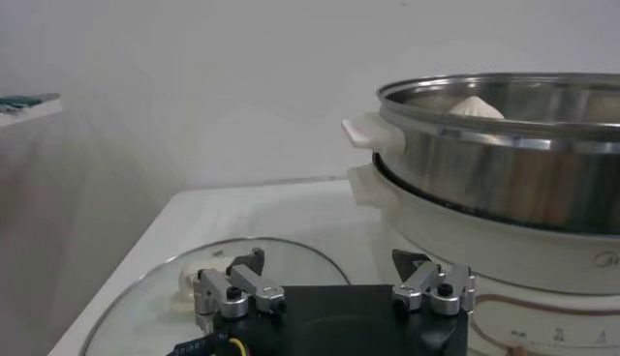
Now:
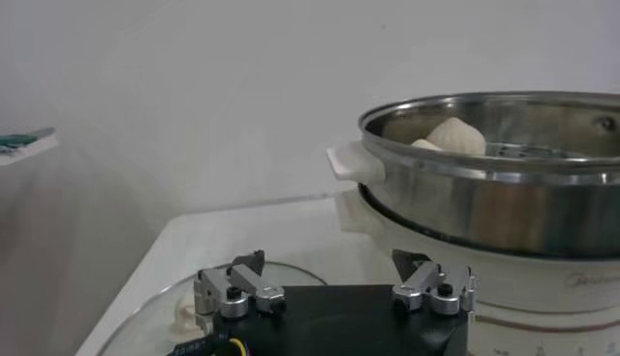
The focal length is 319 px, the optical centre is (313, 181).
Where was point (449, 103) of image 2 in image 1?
[472, 83]
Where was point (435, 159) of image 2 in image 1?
[459, 125]
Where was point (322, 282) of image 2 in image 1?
[329, 263]
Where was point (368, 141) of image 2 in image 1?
[387, 110]
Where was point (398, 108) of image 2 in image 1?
[418, 85]
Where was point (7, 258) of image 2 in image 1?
[10, 226]
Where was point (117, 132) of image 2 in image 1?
[124, 102]
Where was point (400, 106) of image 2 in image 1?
[420, 83]
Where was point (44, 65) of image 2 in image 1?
[51, 28]
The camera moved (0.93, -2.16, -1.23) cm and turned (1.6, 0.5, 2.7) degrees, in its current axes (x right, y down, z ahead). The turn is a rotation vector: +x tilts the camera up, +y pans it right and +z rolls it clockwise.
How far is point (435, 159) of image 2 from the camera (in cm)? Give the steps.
Same point in image 1: (459, 125)
Lens distortion: small
Without the rotation = (459, 125) rotated by (-1.6, -0.5, -2.7) degrees = (452, 128)
Parallax in y = 128 - 159 = -31 px
Pixels from centre = 128 - 181 = -53 px
Depth = (focal length * move down - pixels from centre * move ahead) / parallax = (319 * (-2.16) - (-53) * (-1.23)) / (-31) = (-689.04 - 65.19) / (-31) = -754.23 / (-31) = 24.3 cm
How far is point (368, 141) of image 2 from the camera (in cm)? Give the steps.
Same point in image 1: (387, 110)
Lens distortion: small
Without the rotation = (387, 110) rotated by (-1.6, -0.5, -2.7) degrees = (380, 116)
Parallax in y = 116 - 141 = -25 px
Pixels from centre = 116 - 181 = -65 px
Depth = (focal length * move down - pixels from centre * move ahead) / parallax = (319 * (-2.16) - (-65) * (-1.23)) / (-25) = (-689.04 - 79.95) / (-25) = -768.99 / (-25) = 30.8 cm
